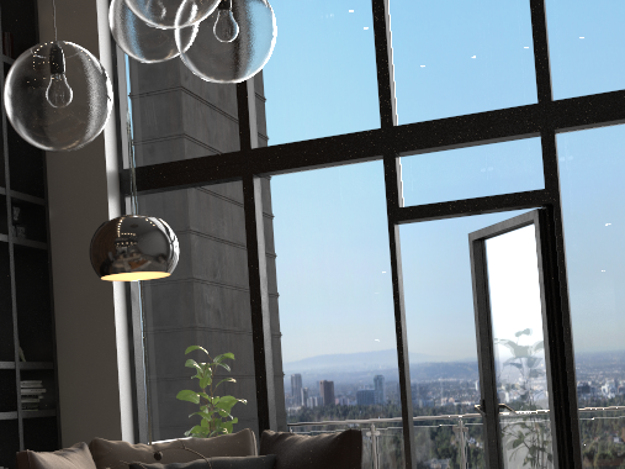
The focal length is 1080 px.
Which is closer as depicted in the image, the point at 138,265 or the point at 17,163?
the point at 138,265

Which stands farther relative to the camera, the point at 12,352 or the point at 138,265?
the point at 12,352

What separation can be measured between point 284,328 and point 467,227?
58.7 feet

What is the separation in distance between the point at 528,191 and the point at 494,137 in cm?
35

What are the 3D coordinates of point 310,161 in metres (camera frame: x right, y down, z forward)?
(-0.02, -0.42, 6.41)

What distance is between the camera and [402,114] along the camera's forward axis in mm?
6397

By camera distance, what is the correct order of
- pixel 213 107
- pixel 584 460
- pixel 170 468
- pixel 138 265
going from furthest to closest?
pixel 213 107 > pixel 584 460 > pixel 170 468 > pixel 138 265

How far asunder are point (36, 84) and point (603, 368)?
14.3ft

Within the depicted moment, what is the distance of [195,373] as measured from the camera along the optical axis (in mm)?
6574

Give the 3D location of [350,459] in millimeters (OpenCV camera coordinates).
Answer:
(153, 894, 4268)

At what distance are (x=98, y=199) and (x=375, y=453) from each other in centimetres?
228

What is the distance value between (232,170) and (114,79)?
102 centimetres

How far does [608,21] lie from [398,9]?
45.1 inches

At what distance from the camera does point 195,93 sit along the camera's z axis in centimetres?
680

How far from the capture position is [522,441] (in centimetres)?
633

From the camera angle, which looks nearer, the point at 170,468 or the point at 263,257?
the point at 170,468

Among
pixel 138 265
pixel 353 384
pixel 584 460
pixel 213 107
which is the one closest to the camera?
pixel 138 265

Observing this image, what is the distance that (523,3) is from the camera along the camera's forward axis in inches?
247

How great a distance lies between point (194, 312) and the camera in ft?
21.7

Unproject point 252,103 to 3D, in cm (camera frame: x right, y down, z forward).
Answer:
(-37, -79, 664)

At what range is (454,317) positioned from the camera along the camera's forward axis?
2382 centimetres

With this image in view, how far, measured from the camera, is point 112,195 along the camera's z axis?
6655mm

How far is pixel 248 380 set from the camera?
647 cm
